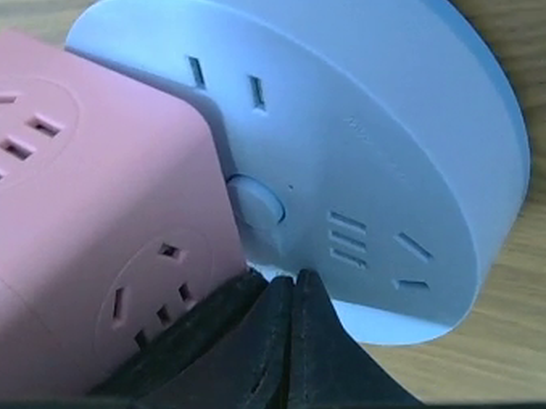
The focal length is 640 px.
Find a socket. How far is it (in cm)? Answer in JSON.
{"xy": [350, 136], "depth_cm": 10.9}
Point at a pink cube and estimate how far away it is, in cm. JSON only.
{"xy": [12, 216], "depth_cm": 10.4}
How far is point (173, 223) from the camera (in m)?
0.120
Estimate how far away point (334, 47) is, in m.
0.101
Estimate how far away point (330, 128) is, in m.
0.110
